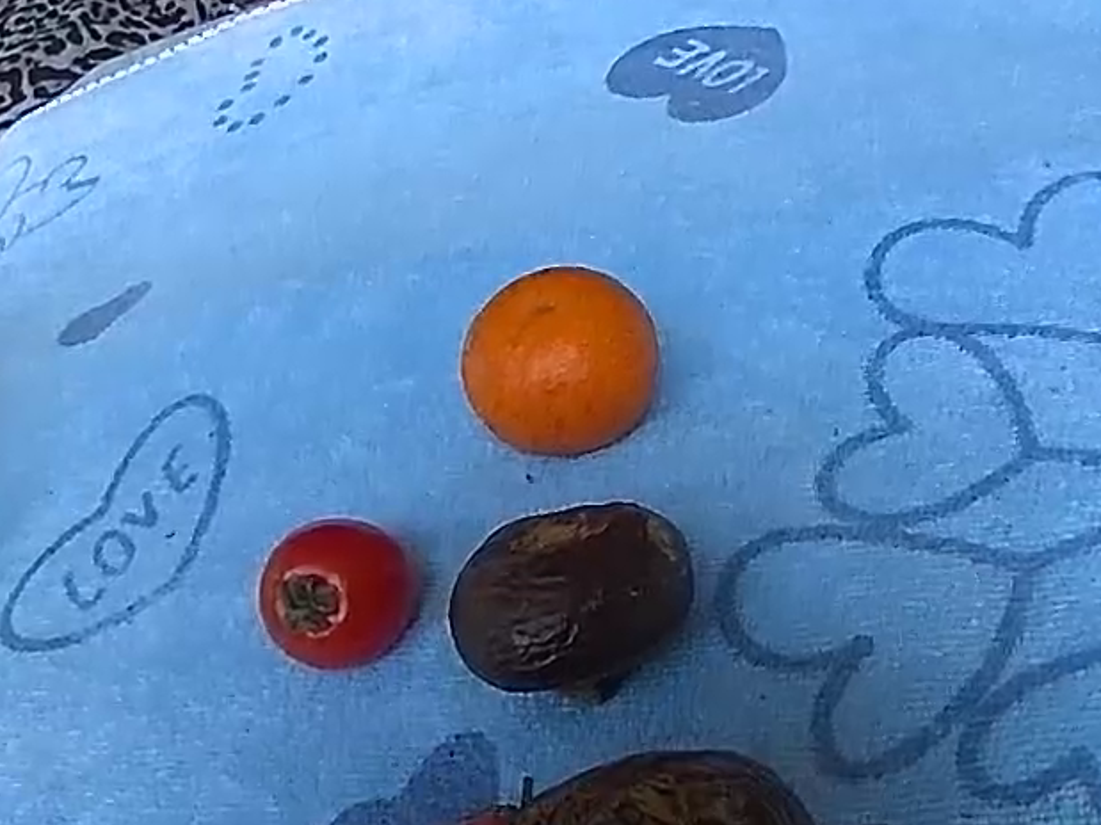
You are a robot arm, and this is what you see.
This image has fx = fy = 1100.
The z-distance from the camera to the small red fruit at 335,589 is 18.5 cm.
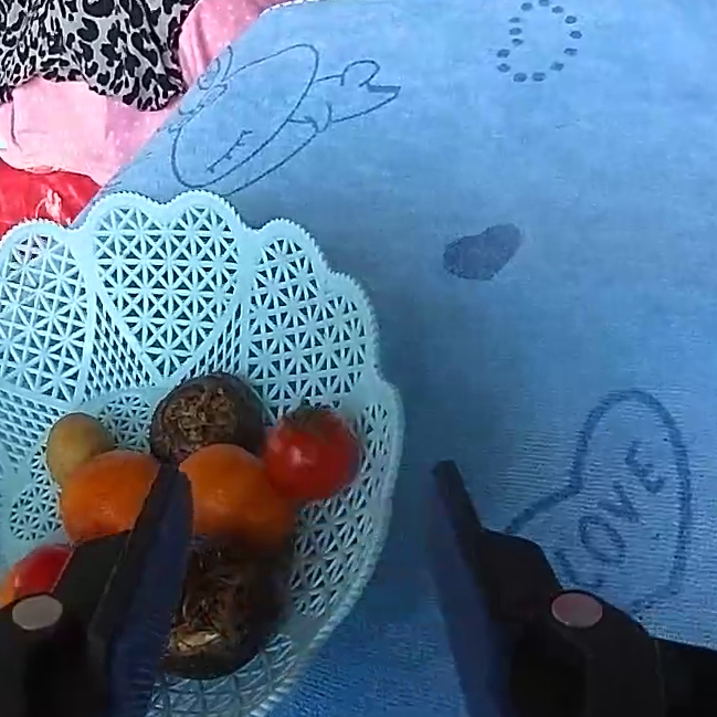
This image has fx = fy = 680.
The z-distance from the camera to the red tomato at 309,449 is 19.1 cm.
